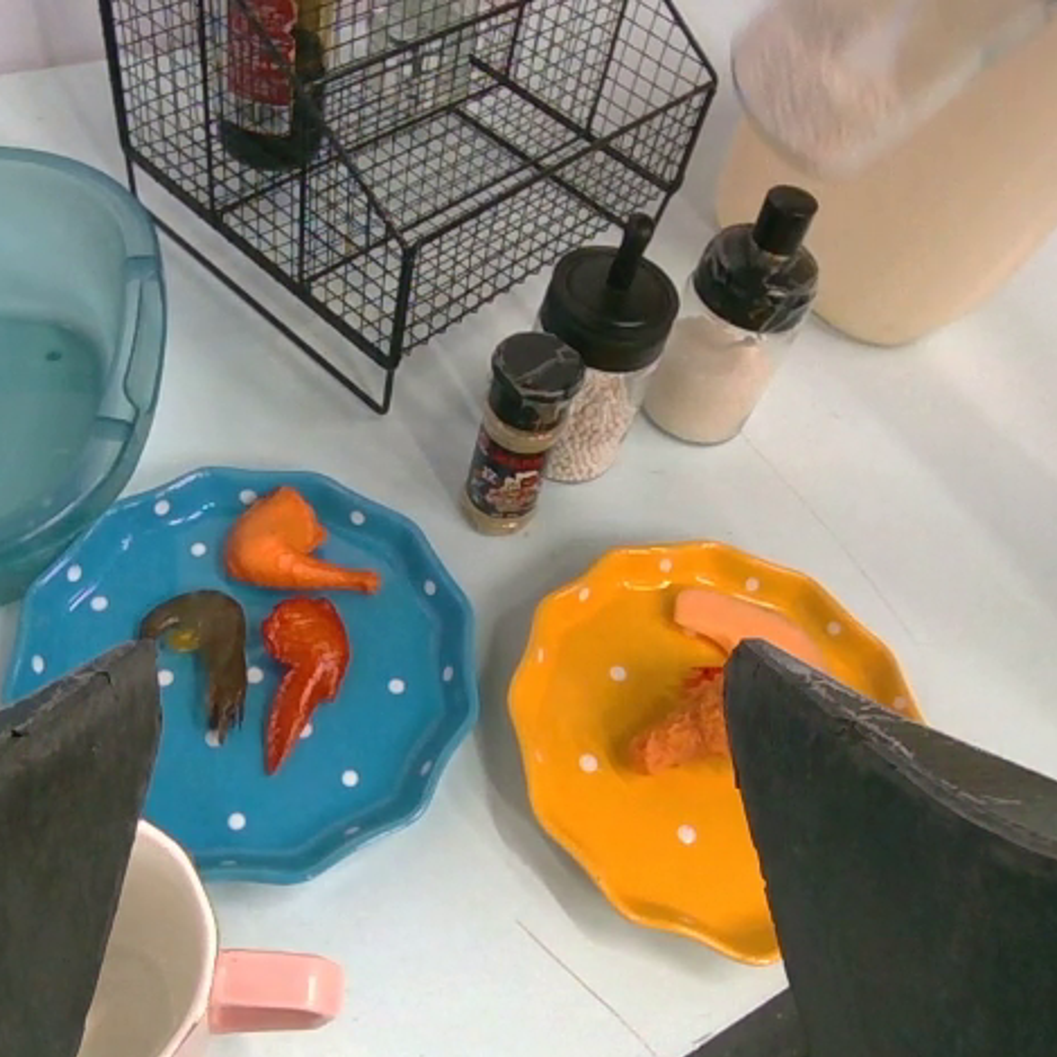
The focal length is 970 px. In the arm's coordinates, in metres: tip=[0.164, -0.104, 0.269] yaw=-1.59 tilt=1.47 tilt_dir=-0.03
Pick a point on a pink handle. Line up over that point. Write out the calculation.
Pink handle: at (273, 990)
Spot straight below the gripper: (355, 984)
Offset right in the image ≈ -0.028 m
Offset up in the image ≈ -0.019 m
Image right, in the arm's axes = (cos(yaw), sin(yaw)) = (cos(-1.59), sin(-1.59)) = (-0.019, -1.000)
Image up, in the arm's axes = (-sin(yaw), cos(yaw)) = (1.000, -0.019)
Move = offset right × image right + offset up × image up = -0.028 × (-0.019, -1.000) + (-0.019) × (1.000, -0.019) = (-0.018, 0.028) m
Goal = tip + move = (0.164, -0.104) + (-0.018, 0.028) = (0.146, -0.076) m
Distance to move = √((-0.018)² + 0.028²) = 0.033 m
Lined up before the move (within 0.02 m)? 0.033 ≥ 0.02, so no
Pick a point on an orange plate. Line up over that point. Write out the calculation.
Orange plate: at (652, 832)
Spot straight below the gripper: (355, 984)
Offset right in the image ≈ 0.122 m
Offset up in the image ≈ 0.060 m
Image right, in the arm's axes = (cos(yaw), sin(yaw)) = (cos(-1.59), sin(-1.59)) = (-0.019, -1.000)
Image up, in the arm's axes = (-sin(yaw), cos(yaw)) = (1.000, -0.019)
Move = offset right × image right + offset up × image up = 0.122 × (-0.019, -1.000) + 0.060 × (1.000, -0.019) = (0.058, -0.123) m
Goal = tip + move = (0.164, -0.104) + (0.058, -0.123) = (0.222, -0.227) m
Distance to move = √(0.058² + (-0.123)²) = 0.136 m
Lined up before the move (within 0.02 m)? 0.136 ≥ 0.02, so no
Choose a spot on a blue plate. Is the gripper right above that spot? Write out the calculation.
Blue plate: at (267, 828)
Spot straight below the gripper: (355, 984)
Offset right in the image ≈ -0.039 m
Offset up in the image ≈ 0.056 m
Image right, in the arm's axes = (cos(yaw), sin(yaw)) = (cos(-1.59), sin(-1.59)) = (-0.019, -1.000)
Image up, in the arm's axes = (-sin(yaw), cos(yaw)) = (1.000, -0.019)
Move = offset right × image right + offset up × image up = -0.039 × (-0.019, -1.000) + 0.056 × (1.000, -0.019) = (0.057, 0.038) m
Goal = tip + move = (0.164, -0.104) + (0.057, 0.038) = (0.221, -0.066) m
Distance to move = √(0.057² + 0.038²) = 0.069 m
Lined up (within 0.02 m)? 0.069 ≥ 0.02, so no
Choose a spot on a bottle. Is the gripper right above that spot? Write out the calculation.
Bottle: at (751, 282)
Spot straight below the gripper: (355, 984)
Offset right in the image ≈ 0.169 m
Offset up in the image ≈ 0.298 m
Image right, in the arm's axes = (cos(yaw), sin(yaw)) = (cos(-1.59), sin(-1.59)) = (-0.019, -1.000)
Image up, in the arm's axes = (-sin(yaw), cos(yaw)) = (1.000, -0.019)
Move = offset right × image right + offset up × image up = 0.169 × (-0.019, -1.000) + 0.298 × (1.000, -0.019) = (0.295, -0.175) m
Goal = tip + move = (0.164, -0.104) + (0.295, -0.175) = (0.459, -0.279) m
Distance to move = √(0.295² + (-0.175)²) = 0.343 m
Lined up (within 0.02 m)? 0.343 ≥ 0.02, so no
